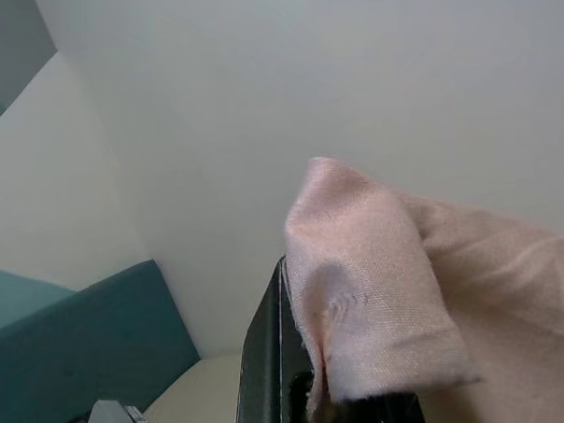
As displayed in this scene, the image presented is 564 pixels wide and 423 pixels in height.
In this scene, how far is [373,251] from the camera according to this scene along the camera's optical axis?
69mm

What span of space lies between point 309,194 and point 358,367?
0.132ft

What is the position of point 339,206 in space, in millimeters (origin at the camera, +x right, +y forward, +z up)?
(13, 87, 1)

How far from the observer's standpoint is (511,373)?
0.093 meters

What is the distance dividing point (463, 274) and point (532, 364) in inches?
1.14

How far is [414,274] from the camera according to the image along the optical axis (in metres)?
0.067

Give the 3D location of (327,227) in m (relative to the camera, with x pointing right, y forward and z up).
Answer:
(0.010, 0.081, -0.003)

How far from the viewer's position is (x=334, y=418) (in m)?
0.064

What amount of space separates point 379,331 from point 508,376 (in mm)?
54

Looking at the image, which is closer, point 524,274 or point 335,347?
point 335,347

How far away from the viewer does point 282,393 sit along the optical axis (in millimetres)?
64

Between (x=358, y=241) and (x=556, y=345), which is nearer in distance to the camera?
(x=358, y=241)

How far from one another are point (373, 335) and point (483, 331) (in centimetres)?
4.8

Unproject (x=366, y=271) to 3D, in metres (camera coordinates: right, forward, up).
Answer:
(0.015, 0.066, -0.010)

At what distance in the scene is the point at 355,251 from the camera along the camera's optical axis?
0.069 m

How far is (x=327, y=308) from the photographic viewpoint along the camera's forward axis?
2.81 inches

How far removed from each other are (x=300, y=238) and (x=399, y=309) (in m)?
0.026

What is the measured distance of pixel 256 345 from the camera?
0.073m

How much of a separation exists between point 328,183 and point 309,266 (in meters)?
0.025

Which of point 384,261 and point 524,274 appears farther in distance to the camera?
point 524,274

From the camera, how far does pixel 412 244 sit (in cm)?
7.2
